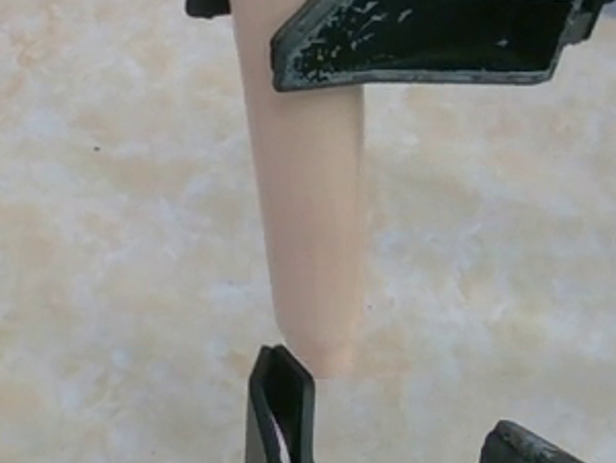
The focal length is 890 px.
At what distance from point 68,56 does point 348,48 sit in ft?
1.589

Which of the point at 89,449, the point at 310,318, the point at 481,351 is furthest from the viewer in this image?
the point at 481,351

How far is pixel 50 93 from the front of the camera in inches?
24.71

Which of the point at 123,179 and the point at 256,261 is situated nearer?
the point at 256,261

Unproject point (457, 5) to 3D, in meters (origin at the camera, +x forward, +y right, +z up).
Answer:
(0.233, 0.036, 0.056)

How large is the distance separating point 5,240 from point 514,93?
0.376 meters

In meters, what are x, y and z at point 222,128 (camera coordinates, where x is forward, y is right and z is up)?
(0.618, -0.061, 0.070)

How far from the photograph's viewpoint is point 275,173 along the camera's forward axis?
0.247 m

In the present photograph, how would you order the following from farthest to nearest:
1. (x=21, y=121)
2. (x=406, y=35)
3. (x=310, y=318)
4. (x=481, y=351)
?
(x=21, y=121), (x=481, y=351), (x=310, y=318), (x=406, y=35)

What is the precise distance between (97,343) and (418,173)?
0.246 metres

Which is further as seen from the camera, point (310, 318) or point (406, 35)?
point (310, 318)

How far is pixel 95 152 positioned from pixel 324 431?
0.831ft

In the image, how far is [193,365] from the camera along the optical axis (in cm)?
48.0

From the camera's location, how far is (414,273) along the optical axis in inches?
21.36

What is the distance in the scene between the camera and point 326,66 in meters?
0.220

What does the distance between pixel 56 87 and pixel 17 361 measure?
0.784ft

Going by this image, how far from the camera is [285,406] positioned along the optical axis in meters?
0.213

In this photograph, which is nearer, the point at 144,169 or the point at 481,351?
the point at 481,351

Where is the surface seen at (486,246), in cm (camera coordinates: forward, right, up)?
(56.4, 10.8, -1.1)

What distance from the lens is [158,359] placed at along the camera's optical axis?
481 mm

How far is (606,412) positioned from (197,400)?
0.221 metres

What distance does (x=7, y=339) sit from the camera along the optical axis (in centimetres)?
48.0

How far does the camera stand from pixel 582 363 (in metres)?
0.509
